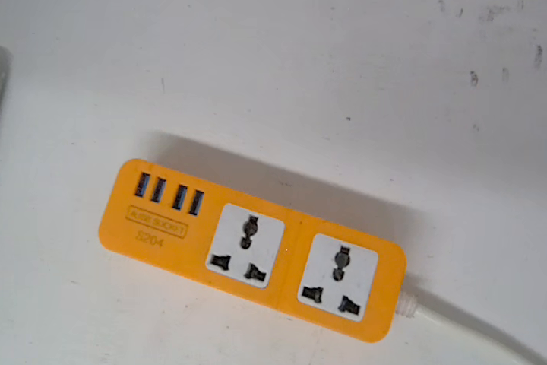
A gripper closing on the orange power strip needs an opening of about forty-eight millimetres.
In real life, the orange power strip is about one hundred fifty-six millimetres long.
